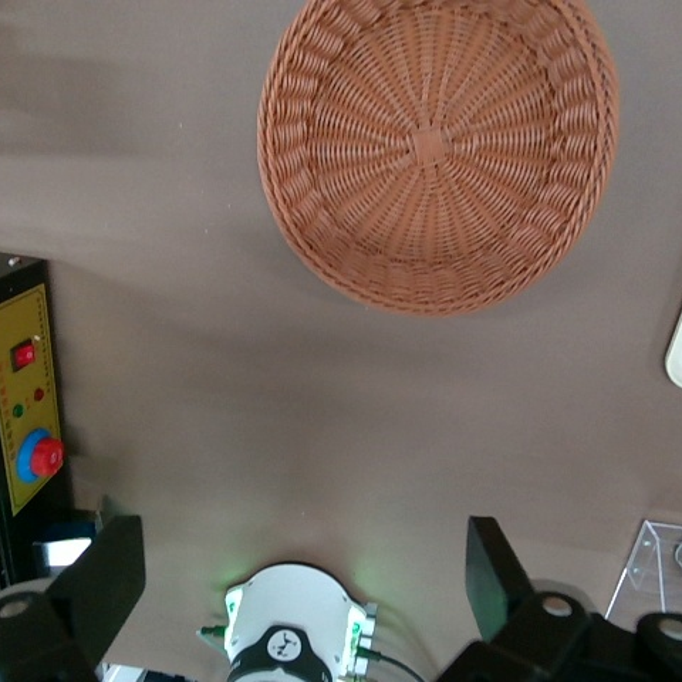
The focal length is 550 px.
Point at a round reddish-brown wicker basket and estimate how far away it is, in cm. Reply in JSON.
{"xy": [439, 134], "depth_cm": 49.0}
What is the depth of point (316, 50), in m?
0.45
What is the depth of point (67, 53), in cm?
49.8
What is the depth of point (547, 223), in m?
0.49
